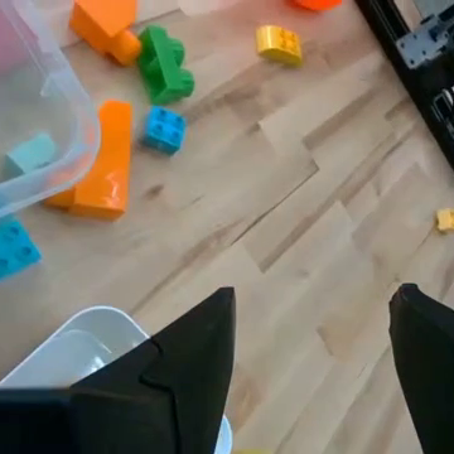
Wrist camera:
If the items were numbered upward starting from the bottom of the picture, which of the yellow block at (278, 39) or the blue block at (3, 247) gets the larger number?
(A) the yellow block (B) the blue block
(A) the yellow block

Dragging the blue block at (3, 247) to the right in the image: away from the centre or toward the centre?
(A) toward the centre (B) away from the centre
(A) toward the centre

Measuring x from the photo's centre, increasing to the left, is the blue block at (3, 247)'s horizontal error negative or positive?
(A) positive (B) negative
(A) positive

